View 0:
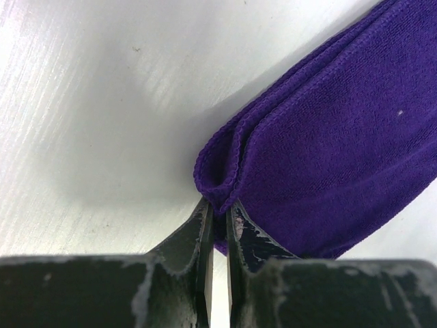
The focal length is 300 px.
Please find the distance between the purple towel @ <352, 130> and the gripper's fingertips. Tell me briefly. The fingertips are 88 millimetres from the purple towel @ <352, 130>.
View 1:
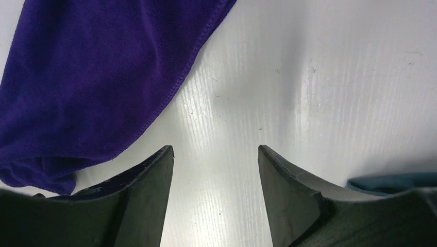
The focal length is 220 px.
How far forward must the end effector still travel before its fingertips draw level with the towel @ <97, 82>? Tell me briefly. The towel @ <97, 82>: 73 millimetres.
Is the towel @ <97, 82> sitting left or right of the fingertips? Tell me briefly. Looks like left.
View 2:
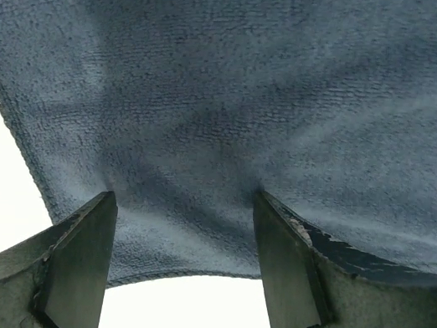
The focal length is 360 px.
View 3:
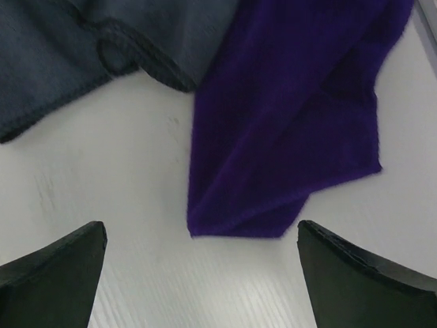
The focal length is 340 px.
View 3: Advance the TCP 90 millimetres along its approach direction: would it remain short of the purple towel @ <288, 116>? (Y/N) N.
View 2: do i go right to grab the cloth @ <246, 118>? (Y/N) Y.
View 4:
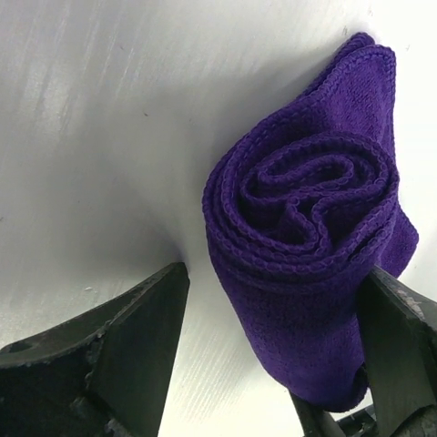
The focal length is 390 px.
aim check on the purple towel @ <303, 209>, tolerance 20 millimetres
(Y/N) N.
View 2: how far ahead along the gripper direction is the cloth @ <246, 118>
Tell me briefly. It's 11 millimetres.
